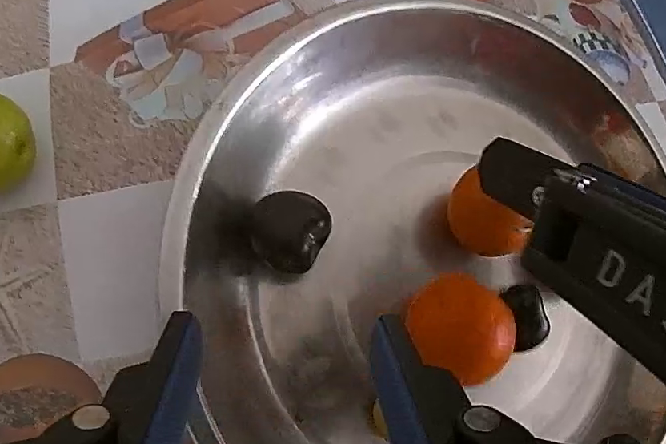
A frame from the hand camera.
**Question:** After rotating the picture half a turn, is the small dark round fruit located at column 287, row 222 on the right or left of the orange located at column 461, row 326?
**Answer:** right

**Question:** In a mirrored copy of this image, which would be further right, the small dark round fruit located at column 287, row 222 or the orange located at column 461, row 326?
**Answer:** the small dark round fruit

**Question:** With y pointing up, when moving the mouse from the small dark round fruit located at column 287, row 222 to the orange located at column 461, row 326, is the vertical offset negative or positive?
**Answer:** negative

